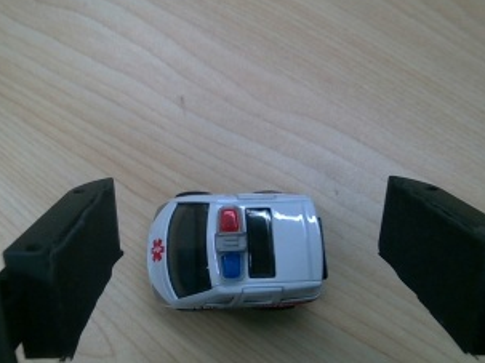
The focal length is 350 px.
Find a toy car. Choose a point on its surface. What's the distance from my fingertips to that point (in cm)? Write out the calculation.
Where the fingertips would meet: at (246, 191), depth ~ 11.2 cm
Toy car: at (237, 253), depth ~ 10.8 cm
Forward = object depth - fingertip depth = 10.8 - 11.2 = -0.4 cm
Right of the fingertips ~ -0.3 cm
Down from the fingertips ~ 1.9 cm
Straight-line distance = sqrt(forward**2 + right**2 + down**2) = sqrt((-0.4)**2 + (-0.3)**2 + 1.9**2) = 2.0 cm
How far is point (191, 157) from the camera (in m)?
0.15
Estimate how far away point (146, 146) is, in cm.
15.6
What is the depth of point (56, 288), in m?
0.06
